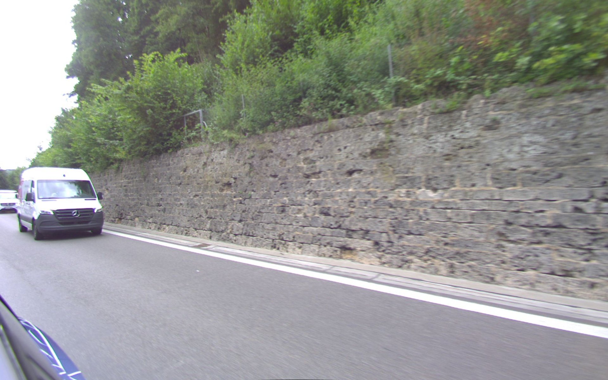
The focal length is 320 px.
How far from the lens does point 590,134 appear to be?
4.42 meters

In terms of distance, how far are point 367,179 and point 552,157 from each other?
2990 mm

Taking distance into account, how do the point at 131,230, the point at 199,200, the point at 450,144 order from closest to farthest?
the point at 450,144
the point at 199,200
the point at 131,230

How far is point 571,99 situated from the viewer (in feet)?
15.1

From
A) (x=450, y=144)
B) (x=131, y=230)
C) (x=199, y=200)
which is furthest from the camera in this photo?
(x=131, y=230)

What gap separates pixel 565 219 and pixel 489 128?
1.74m

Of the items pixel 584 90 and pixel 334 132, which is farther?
pixel 334 132

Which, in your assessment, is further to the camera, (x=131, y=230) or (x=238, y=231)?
(x=131, y=230)

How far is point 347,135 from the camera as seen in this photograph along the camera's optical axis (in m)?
7.22

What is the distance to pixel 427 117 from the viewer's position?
6.00 metres

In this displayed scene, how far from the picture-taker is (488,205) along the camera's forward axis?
500 cm

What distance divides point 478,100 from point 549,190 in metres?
1.87

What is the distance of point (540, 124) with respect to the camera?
480 centimetres

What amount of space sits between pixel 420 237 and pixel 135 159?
14.7 metres

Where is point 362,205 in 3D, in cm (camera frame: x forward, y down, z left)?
(646, 33, -129)

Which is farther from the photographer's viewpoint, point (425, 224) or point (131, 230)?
point (131, 230)

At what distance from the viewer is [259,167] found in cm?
893

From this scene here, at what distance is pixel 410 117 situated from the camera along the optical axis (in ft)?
20.5

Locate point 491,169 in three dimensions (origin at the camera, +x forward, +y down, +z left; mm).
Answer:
(5082, -308, -3089)

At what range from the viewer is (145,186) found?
13969 millimetres

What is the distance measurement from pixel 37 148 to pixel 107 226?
26.9 m

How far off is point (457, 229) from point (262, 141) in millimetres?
5788

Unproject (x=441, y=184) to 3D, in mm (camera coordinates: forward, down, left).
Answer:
(5597, -84, -2513)
